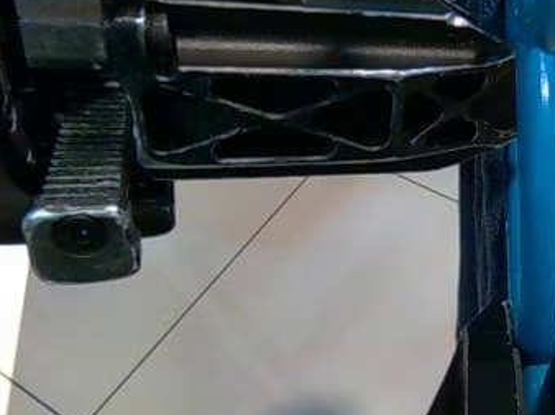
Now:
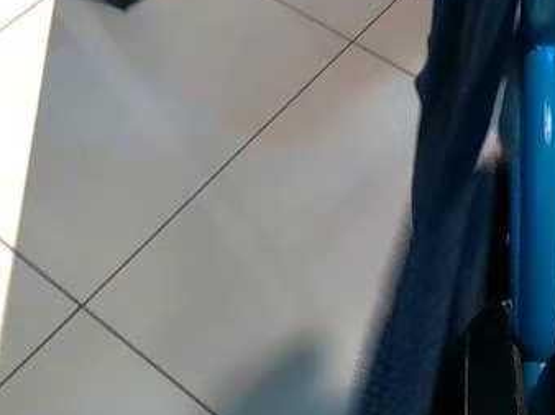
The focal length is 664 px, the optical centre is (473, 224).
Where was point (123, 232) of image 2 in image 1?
[121, 351]
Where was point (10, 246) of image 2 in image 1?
[8, 377]
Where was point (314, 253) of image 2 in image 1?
[311, 356]
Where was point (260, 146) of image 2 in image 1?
[252, 255]
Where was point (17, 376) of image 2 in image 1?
out of view
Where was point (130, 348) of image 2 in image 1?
out of view
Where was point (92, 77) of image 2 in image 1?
hidden
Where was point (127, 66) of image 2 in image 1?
hidden
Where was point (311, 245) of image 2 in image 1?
[307, 348]
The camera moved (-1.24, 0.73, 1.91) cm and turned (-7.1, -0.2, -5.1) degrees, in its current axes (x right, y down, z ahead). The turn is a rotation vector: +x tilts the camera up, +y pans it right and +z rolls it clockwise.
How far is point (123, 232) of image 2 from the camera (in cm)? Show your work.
Match in image 1: (121, 351)
Lens distortion: small
Without the rotation = (121, 351) rotated by (7.1, 0.2, 5.1) degrees = (122, 236)
Disparity in y = 236 - 232 = 4 px, too small to triangulate
Depth by eye ≈ 88.4 cm
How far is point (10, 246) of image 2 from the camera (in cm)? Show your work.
Match in image 1: (8, 377)
Lens distortion: too large to triangulate
Depth by eye ≈ 87.0 cm
